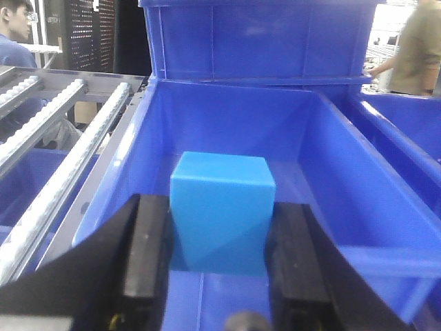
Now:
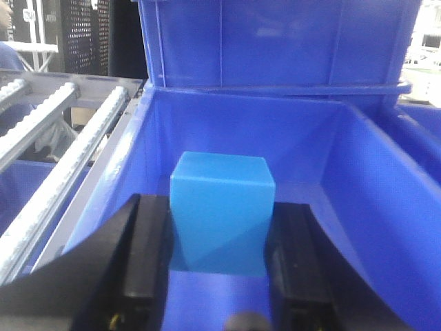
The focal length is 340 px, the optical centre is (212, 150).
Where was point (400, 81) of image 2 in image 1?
[361, 73]
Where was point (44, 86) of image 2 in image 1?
[56, 82]
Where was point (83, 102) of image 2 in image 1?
[90, 96]
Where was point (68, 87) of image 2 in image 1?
[78, 83]
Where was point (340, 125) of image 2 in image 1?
[312, 110]
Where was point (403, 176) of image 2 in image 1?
[352, 143]
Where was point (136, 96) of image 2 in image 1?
[140, 90]
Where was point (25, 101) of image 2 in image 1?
[38, 96]
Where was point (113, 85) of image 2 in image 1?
[118, 81]
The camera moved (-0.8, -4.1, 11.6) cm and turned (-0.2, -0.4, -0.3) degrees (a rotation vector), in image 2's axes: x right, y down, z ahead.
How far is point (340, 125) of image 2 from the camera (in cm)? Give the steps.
Match in image 1: (312, 110)
Lens distortion: small
Corrected for the turn = (312, 110) rotated by (0.2, 0.4, 0.3) degrees = (315, 109)
Shift in x = 315 - 340 = -25 px
Pixels from centre = 315 - 212 = 103 px
Depth = (focal length × move right - pixels from centre × move ahead) / shift = (340 × (-0.8) - 103 × 11.6) / (-25) = (-272 - 1194.8) / (-25) = -1466.8 / (-25) = 58.7 cm
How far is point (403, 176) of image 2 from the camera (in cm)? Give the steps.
Match in image 1: (352, 143)
Lens distortion: small
Corrected for the turn = (352, 143) rotated by (0.2, 0.4, 0.3) degrees = (355, 143)
Shift in x = 355 - 403 = -48 px
Pixels from centre = 355 - 212 = 143 px
Depth = (focal length × move right - pixels from centre × move ahead) / shift = (340 × (-0.8) - 143 × 11.6) / (-48) = (-272 - 1658.8) / (-48) = -1930.8 / (-48) = 40.2 cm
